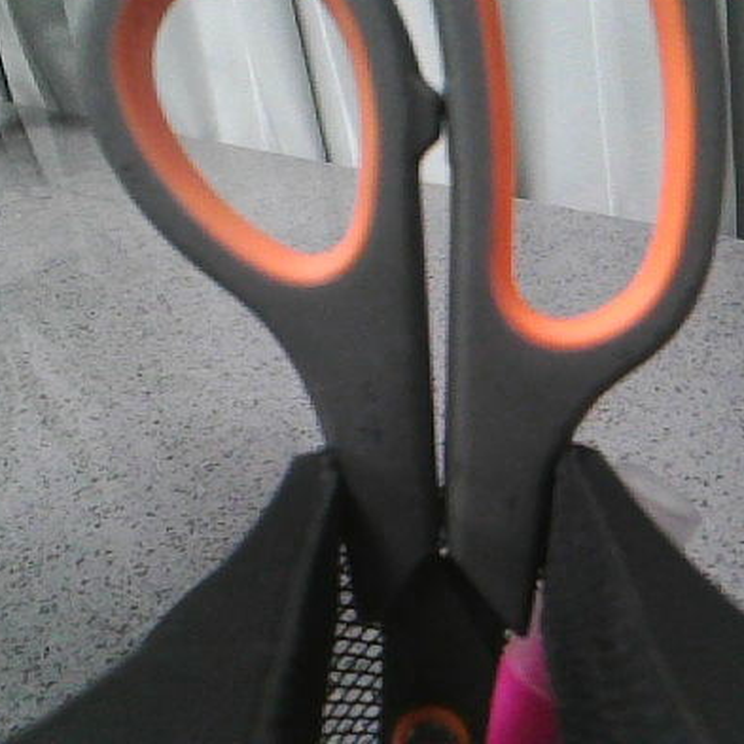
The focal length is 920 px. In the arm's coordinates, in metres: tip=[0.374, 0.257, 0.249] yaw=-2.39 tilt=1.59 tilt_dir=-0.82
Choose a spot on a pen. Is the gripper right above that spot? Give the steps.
Pen: at (525, 697)
Where the gripper would land: (457, 521)
Gap right in the picture ≈ 0.004 m
Gap up in the picture ≈ 0.003 m
Picture right, in the arm's axes = (cos(yaw), sin(yaw)) = (cos(-2.39), sin(-2.39)) = (-0.731, -0.683)
Picture up, in the arm's axes = (-sin(yaw), cos(yaw)) = (0.683, -0.731)
Move = gap right * picture right + gap up * picture up = 0.004 * (-0.731, -0.683) + 0.003 * (0.683, -0.731) = (-0.001, -0.005) m
New position = tip + move = (0.374, 0.257) + (-0.001, -0.005) = (0.373, 0.252) m
Distance to move = sqrt((-0.001)^2 + (-0.005)^2) = 0.005 m
Lined up (within 0.02 m)? 0.005 < 0.02, so yes
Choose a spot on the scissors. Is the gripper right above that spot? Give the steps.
Scissors: at (409, 368)
Where the gripper would land: (457, 521)
Gap right in the picture ≈ -0.001 m
Gap up in the picture ≈ -0.010 m (measured parallel to the ground, though from here the point appears above the landing spot)
Picture right, in the arm's axes = (cos(yaw), sin(yaw)) = (cos(-2.39), sin(-2.39)) = (-0.731, -0.683)
Picture up, in the arm's axes = (-sin(yaw), cos(yaw)) = (0.683, -0.731)
Move = gap right * picture right + gap up * picture up = -0.001 * (-0.731, -0.683) + (-0.010) * (0.683, -0.731) = (-0.006, 0.008) m
New position = tip + move = (0.374, 0.257) + (-0.006, 0.008) = (0.368, 0.265) m
Distance to move = sqrt((-0.006)^2 + 0.008^2) = 0.010 m
Lined up (within 0.02 m)? 0.010 < 0.02, so yes
